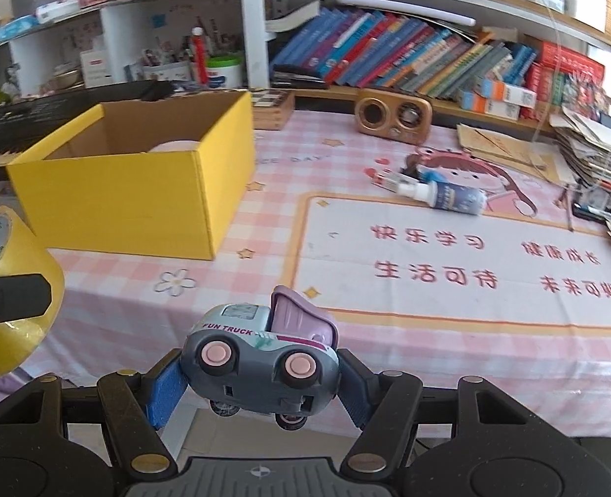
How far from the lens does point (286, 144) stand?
1.973ft

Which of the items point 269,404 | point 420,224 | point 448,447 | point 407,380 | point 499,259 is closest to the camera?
point 448,447

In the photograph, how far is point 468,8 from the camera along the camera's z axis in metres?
0.70

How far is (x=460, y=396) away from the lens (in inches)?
3.12

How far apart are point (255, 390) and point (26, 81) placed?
4.203 ft

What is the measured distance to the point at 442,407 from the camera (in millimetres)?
83

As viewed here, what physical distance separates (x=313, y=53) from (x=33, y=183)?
2.193 ft

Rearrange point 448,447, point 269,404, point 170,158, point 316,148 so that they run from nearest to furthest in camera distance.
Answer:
point 448,447 → point 269,404 → point 170,158 → point 316,148

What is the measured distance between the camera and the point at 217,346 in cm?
11.3

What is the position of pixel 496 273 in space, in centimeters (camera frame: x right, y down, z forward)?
(20.8, 2.4, 35.9)

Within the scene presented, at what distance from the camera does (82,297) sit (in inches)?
12.75

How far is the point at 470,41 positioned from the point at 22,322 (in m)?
0.91

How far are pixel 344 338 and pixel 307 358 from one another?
188mm

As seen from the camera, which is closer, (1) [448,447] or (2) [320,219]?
(1) [448,447]

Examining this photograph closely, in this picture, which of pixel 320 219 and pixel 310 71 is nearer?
pixel 320 219

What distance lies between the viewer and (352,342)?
0.963 feet

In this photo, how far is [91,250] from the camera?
0.36 meters

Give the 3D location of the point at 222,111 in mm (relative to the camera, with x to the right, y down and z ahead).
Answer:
(-107, -185, 462)

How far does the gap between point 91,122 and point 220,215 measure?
0.28 metres

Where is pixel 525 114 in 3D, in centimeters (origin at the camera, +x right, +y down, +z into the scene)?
(53.1, -31.9, 72.1)

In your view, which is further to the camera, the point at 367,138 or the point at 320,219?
the point at 367,138

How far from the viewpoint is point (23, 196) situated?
32.2 centimetres

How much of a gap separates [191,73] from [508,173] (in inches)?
32.23
